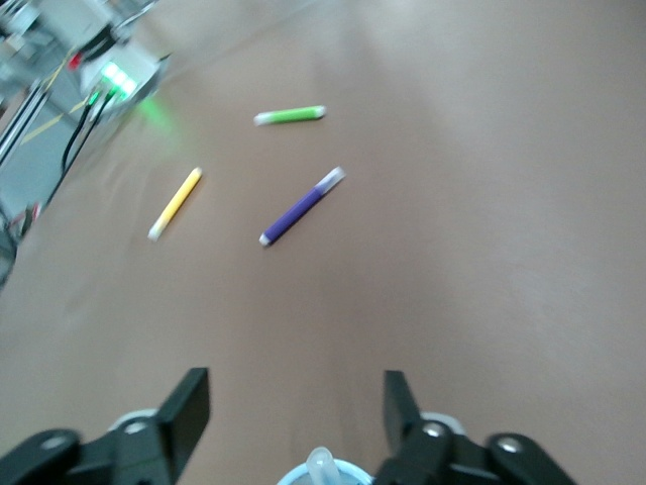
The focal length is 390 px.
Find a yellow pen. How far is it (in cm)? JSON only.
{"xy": [194, 177], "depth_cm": 64.2}
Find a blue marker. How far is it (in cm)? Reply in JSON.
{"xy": [270, 236], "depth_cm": 48.1}
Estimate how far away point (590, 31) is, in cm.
43.6
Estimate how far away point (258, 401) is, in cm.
38.0
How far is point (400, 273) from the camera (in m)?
0.384
